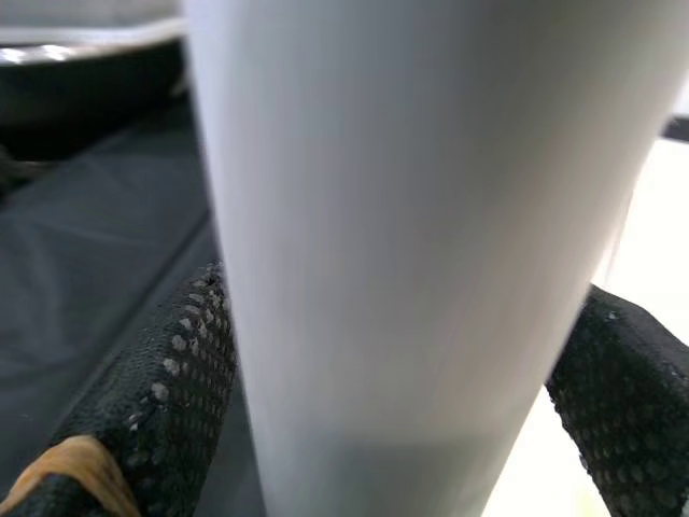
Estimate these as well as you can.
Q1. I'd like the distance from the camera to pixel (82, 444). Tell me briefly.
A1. From the lens, pixel (82, 444) is about 2.0 inches away.

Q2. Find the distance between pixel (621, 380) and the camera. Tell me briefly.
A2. Looking through the camera, pixel (621, 380) is about 2.5 inches away.

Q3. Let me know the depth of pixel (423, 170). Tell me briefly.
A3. In camera coordinates, pixel (423, 170) has a depth of 2.1 inches.

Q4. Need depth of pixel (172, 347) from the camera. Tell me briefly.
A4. The depth of pixel (172, 347) is 2.5 inches.

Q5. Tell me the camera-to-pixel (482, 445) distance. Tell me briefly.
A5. Seen from the camera, pixel (482, 445) lies at a depth of 2.7 inches.

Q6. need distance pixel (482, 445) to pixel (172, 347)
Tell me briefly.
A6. The real-world distance between pixel (482, 445) and pixel (172, 347) is approximately 1.9 inches.

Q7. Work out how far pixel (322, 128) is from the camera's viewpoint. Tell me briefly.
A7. The range from the camera to pixel (322, 128) is 2.1 inches.

